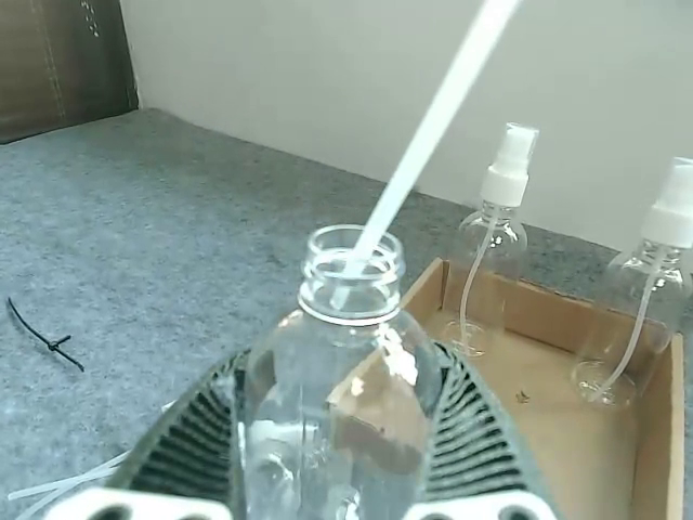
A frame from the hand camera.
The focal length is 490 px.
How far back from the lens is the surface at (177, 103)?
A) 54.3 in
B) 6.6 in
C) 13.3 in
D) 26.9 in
D)
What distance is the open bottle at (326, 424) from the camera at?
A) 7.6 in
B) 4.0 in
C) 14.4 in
B)
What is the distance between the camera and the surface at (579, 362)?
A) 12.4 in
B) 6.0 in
A)
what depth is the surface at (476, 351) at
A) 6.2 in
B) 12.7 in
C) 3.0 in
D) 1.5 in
B)
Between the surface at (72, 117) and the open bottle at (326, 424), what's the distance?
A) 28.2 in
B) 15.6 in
A)
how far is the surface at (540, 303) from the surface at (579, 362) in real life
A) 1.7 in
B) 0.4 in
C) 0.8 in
A)
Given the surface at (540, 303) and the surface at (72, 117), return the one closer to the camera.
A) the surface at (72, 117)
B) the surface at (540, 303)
B)
